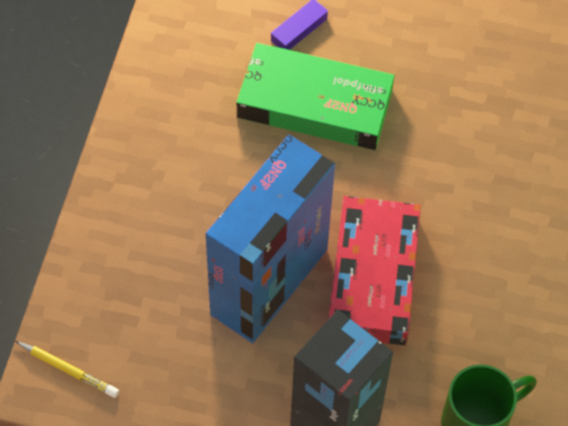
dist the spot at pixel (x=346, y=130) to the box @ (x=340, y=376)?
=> Approximately 0.43 meters.
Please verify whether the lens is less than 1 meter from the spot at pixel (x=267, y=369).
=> Nope.
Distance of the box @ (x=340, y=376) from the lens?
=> Approximately 1.62 meters.
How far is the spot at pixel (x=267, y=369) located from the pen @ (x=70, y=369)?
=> Approximately 0.23 meters.
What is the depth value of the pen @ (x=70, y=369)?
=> Approximately 1.82 meters.
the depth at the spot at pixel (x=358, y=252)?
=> Approximately 1.87 meters.
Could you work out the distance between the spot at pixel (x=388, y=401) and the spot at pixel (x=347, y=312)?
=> Approximately 0.11 meters.
